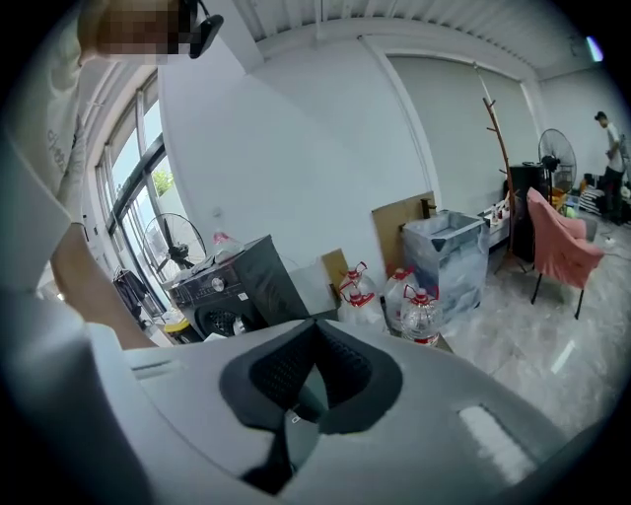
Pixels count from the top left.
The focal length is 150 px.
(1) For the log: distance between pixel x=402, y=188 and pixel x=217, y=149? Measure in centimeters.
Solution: 165.3 centimeters
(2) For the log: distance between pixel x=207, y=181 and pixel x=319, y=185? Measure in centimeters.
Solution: 105.3 centimeters
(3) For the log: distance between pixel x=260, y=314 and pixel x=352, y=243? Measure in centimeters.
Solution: 93.2 centimeters
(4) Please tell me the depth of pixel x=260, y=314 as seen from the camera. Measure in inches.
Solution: 24.8 inches from the camera.
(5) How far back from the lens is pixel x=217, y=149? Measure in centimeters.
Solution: Depth: 105.1 centimeters.
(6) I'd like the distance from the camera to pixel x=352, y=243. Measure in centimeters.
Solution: 127.8 centimeters from the camera.
